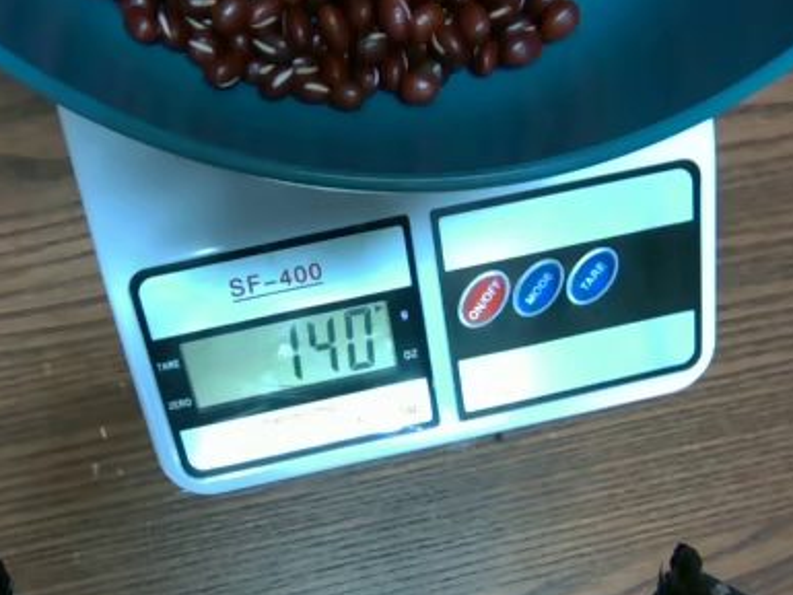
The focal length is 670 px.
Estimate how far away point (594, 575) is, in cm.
21.1
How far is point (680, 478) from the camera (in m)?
0.207
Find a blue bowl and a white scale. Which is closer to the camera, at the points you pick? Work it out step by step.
Blue bowl: pixel (670, 54), depth: about 10.4 cm
White scale: pixel (359, 328), depth: about 17.1 cm
Depths: 10.4 < 17.1
Closer to the camera: blue bowl
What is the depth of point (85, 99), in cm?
7.7
